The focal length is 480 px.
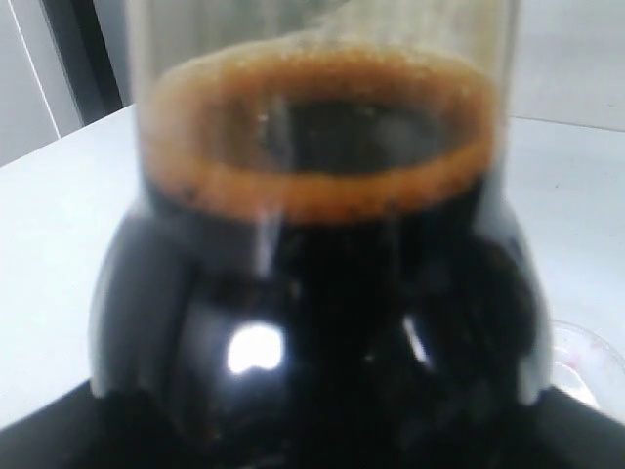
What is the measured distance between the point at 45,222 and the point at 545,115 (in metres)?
0.490

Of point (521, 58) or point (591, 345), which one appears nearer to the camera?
point (591, 345)

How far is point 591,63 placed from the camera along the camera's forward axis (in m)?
0.471

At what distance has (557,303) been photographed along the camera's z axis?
0.969 feet

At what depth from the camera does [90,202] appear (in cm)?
41.4

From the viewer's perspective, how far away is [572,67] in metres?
0.479

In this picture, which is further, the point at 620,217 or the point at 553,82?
the point at 553,82

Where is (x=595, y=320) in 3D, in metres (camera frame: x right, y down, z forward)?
(0.165, 0.062, 0.281)

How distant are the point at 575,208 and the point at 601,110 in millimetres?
166

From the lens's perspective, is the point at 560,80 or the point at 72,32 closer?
the point at 560,80

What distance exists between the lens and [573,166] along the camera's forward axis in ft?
1.423

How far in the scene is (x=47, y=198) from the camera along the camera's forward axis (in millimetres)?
426

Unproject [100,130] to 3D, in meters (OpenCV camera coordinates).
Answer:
(-0.229, -0.090, 0.526)

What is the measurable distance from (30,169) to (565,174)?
0.496 metres

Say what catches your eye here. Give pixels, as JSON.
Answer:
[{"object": "dark bottle", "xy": [322, 322]}]

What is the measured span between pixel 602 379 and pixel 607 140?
308mm

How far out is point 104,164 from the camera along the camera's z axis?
0.466 meters

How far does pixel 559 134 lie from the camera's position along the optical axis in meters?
0.490
